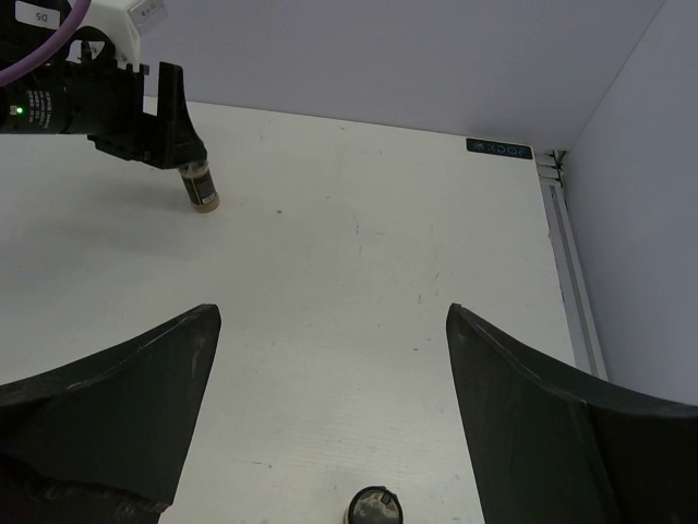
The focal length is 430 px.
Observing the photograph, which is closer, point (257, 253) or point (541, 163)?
point (257, 253)

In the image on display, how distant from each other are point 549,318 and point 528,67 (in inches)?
14.19

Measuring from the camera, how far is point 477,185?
657 mm

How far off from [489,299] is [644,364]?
0.183 m

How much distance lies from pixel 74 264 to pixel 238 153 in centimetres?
27.6

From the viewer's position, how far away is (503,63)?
611mm

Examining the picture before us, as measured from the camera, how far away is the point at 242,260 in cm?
55.2

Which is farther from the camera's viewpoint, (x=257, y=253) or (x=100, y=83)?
(x=257, y=253)

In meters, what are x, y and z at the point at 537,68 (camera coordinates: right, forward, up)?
(0.271, 0.610, 0.289)

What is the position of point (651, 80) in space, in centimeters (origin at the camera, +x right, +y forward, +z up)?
(38.0, 53.1, 23.7)

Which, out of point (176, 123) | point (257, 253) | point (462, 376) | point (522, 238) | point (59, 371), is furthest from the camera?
point (522, 238)

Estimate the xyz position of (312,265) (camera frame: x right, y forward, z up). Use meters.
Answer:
(-0.048, 0.554, 0.004)

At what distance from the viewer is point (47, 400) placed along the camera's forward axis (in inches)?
2.70

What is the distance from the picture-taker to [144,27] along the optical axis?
1.232 ft

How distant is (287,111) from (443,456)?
57.5 cm

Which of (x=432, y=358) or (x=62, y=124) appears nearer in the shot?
(x=62, y=124)

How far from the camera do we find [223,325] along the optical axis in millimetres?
499

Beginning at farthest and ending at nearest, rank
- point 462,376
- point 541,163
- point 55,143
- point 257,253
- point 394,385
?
point 541,163 → point 55,143 → point 257,253 → point 394,385 → point 462,376

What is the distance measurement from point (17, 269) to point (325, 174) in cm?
41.9

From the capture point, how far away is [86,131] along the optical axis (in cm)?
34.7

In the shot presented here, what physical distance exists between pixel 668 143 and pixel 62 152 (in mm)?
818

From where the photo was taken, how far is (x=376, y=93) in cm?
67.2

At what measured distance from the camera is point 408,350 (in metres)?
0.497
